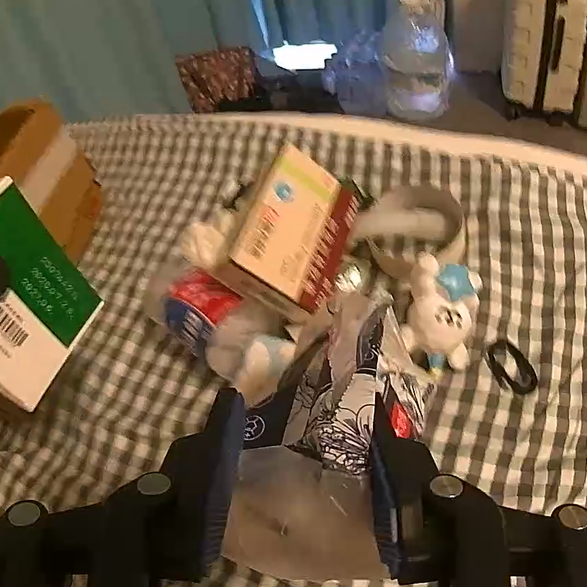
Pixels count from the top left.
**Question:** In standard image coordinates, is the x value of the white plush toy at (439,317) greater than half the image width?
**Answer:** yes

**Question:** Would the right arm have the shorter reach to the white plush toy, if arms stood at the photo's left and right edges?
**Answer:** yes

